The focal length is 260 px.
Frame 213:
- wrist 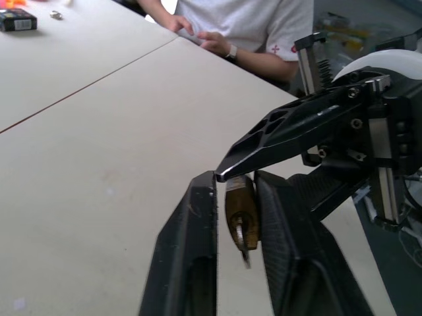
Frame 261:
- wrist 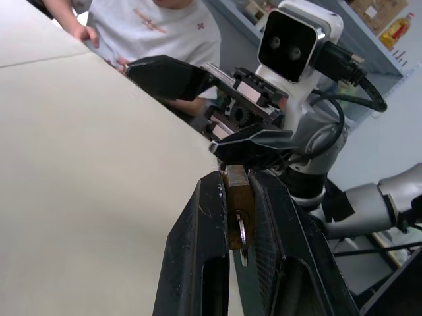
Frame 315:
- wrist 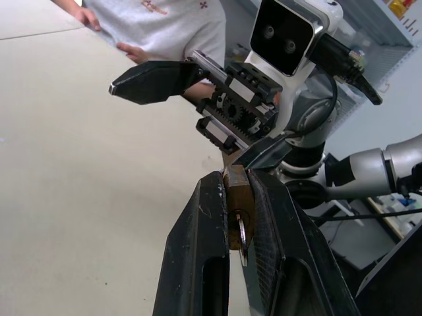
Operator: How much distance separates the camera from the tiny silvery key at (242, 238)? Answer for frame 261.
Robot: 8.3 centimeters.
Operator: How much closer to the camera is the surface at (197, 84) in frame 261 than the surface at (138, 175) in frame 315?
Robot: 10.6 centimeters.
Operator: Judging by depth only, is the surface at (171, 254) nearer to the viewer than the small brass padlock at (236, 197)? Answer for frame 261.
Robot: Yes.
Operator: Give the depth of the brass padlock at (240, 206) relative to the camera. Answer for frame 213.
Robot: 8.8 centimeters.
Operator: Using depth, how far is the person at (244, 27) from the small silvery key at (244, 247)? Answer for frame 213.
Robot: 81.8 centimeters.
